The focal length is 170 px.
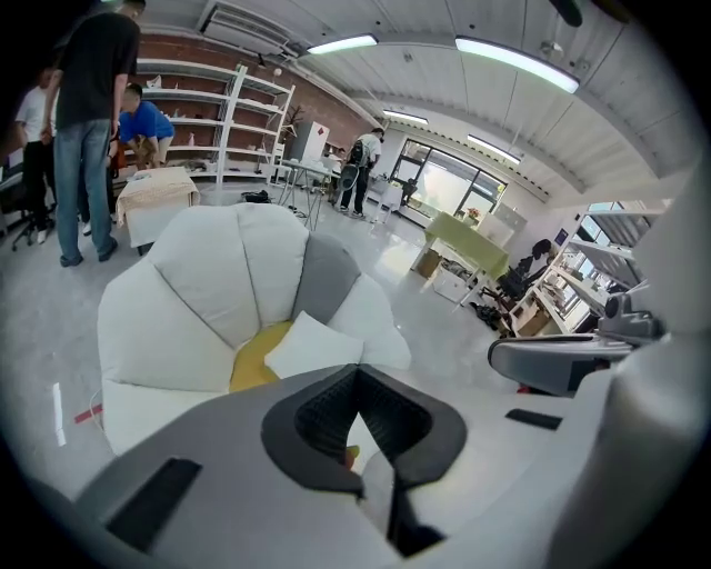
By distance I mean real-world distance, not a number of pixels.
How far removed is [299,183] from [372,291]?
382.4 cm

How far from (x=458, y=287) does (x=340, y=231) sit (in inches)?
61.28

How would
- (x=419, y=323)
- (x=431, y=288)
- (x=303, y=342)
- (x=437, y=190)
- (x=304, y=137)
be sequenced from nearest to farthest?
(x=303, y=342), (x=419, y=323), (x=431, y=288), (x=304, y=137), (x=437, y=190)

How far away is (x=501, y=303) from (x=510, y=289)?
0.345 m

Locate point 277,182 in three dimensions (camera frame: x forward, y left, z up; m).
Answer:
(2.913, 1.611, 2.053)

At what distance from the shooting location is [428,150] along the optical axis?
4.168 meters

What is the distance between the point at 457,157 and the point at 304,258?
5.847 meters

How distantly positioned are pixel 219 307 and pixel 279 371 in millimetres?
225

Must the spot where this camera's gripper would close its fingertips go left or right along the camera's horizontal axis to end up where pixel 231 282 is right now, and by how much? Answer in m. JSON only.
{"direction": "left", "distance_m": 0.329}

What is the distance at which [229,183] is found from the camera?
2193 mm

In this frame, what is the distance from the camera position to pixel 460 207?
437.1 cm

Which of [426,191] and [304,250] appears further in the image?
[426,191]

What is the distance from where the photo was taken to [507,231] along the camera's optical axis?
135.3cm

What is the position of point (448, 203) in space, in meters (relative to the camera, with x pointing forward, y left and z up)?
(4.545, -2.845, 2.488)

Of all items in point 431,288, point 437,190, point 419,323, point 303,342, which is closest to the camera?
point 303,342

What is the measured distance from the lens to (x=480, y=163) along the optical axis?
3.555 meters

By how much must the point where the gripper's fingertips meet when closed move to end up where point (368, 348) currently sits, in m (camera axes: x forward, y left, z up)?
(0.413, -0.030, -0.157)

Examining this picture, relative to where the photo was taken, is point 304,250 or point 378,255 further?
point 378,255

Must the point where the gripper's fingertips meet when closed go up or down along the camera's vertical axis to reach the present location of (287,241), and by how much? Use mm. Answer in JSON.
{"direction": "up", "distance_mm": 180}

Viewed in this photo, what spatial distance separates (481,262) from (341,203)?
2.490 meters

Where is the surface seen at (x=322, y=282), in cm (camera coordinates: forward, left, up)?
(56.3, 11.5, 0.3)

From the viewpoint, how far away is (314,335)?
46.4 centimetres

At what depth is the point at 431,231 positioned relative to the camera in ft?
5.233

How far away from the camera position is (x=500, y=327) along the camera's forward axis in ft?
5.253

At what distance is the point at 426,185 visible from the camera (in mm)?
4658

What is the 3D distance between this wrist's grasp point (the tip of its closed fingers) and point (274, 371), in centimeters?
39.3

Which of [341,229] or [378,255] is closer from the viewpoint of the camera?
[378,255]
